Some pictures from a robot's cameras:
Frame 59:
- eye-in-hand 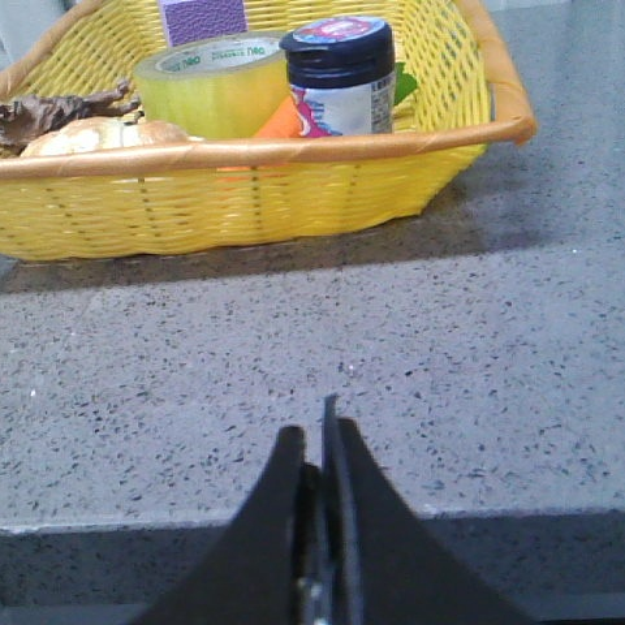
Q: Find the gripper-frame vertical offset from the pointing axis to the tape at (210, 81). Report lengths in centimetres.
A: up by 5.8
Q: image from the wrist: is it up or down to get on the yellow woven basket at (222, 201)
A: up
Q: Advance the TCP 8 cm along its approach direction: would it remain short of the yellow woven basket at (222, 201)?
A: Yes
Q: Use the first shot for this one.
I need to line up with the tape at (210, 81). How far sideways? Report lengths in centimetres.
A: left by 5.9
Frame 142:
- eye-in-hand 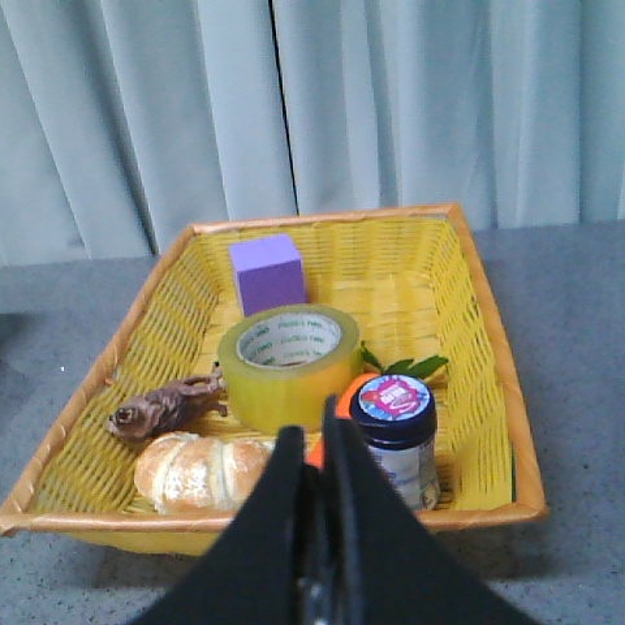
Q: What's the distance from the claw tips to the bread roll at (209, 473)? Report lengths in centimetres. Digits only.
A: 27.1
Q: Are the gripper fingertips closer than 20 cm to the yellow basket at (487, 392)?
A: No
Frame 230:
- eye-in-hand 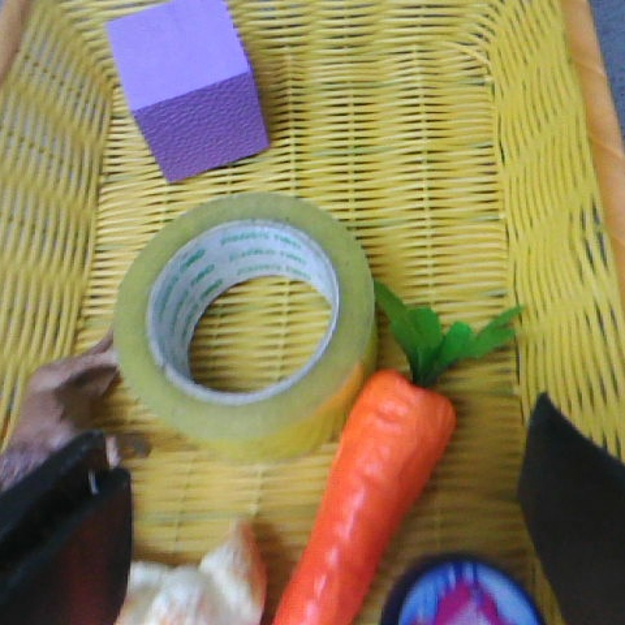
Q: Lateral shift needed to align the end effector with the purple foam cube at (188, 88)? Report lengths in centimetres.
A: left by 6.0
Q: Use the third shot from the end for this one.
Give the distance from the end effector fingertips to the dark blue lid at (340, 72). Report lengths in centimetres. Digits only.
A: 19.8
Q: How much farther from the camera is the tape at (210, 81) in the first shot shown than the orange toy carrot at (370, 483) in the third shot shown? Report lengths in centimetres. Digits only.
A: 11.4
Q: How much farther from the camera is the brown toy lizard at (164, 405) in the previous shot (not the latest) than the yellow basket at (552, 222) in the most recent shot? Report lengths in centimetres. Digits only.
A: 15.7
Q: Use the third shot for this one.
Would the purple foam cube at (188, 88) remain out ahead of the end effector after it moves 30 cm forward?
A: No
